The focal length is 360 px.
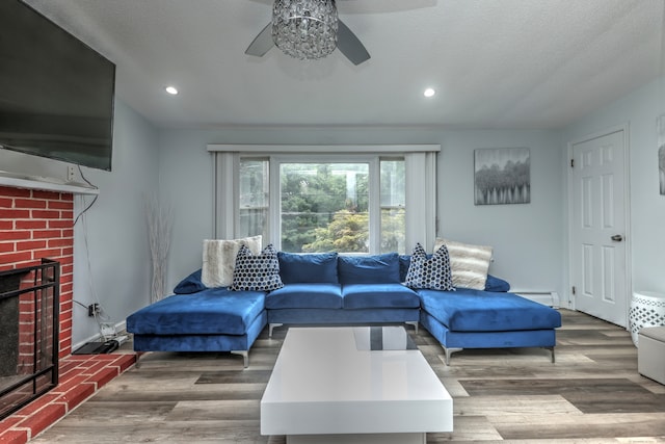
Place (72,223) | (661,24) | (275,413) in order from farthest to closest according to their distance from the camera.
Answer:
(72,223) > (661,24) > (275,413)

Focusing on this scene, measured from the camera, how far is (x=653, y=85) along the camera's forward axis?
3.11m

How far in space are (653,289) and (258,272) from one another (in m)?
3.57

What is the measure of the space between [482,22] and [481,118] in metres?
1.95

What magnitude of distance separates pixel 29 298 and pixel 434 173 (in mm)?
3882

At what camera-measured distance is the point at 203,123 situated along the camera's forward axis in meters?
4.13

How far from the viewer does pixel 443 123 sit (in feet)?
13.7

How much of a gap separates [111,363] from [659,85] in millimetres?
4886

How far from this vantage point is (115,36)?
2.32 metres

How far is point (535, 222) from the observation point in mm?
4406

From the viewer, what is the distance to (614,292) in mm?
3627

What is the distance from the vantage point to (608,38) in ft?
7.85

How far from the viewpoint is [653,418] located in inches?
75.7

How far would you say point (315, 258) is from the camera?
3877 mm

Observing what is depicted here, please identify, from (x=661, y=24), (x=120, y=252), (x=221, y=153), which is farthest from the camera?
(x=221, y=153)

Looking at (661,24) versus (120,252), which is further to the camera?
(120,252)

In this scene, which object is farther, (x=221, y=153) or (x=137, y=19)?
(x=221, y=153)

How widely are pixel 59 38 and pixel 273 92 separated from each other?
159 cm

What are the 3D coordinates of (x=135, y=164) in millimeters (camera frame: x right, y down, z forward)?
(-2069, -600, 3770)

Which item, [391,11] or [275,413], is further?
[391,11]

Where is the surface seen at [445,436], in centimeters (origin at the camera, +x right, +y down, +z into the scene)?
(56, 106, 177)

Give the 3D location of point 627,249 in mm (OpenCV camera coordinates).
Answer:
(2830, 260, 3447)

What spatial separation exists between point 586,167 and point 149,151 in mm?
4924
